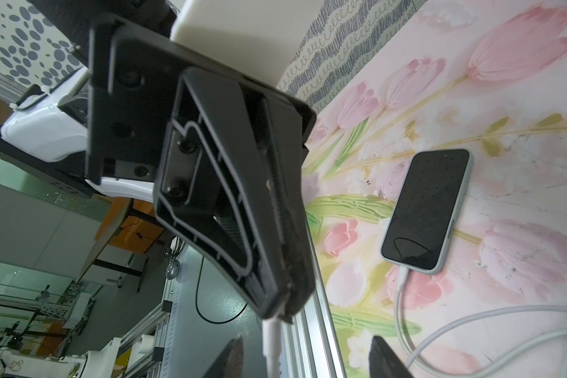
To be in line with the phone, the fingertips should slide 15.1 centimeters to the right.
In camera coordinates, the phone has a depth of 29.8 centimeters.
